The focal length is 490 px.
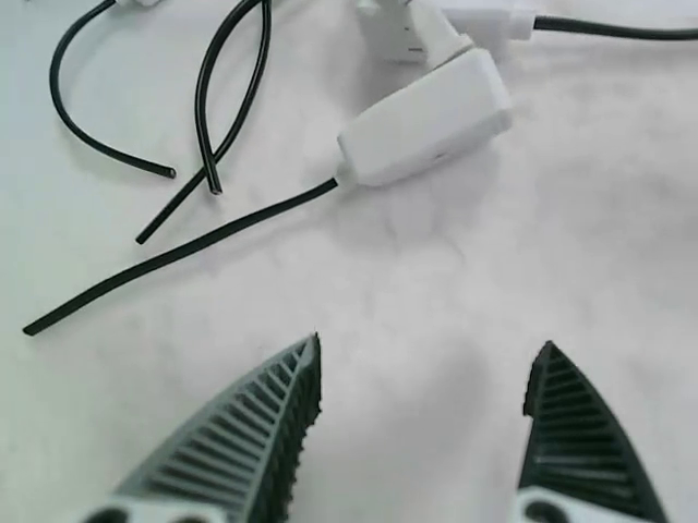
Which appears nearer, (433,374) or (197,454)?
(197,454)

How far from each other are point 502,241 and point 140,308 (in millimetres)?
129

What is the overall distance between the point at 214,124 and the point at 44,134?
0.088 meters

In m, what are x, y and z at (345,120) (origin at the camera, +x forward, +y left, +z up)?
(0.181, 0.002, 0.052)

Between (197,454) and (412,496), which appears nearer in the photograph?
(197,454)

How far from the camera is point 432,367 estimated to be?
0.478ft

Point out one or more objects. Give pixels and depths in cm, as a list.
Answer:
- black lead (176,254): 18.0 cm
- white connector block (425,124): 13.6 cm
- smaller white connector (409,26): 15.7 cm

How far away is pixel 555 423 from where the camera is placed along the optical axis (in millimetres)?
94

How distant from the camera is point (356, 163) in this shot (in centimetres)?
14.8

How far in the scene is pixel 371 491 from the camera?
140 mm

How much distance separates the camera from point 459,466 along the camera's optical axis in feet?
0.446

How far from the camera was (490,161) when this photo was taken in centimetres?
16.1

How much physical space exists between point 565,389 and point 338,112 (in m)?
0.125

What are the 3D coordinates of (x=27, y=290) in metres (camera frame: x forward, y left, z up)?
(0.197, 0.129, -0.012)

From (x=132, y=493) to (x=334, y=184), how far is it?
11.4 centimetres

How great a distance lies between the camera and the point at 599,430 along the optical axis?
0.297 feet

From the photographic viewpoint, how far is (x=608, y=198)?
0.483 feet
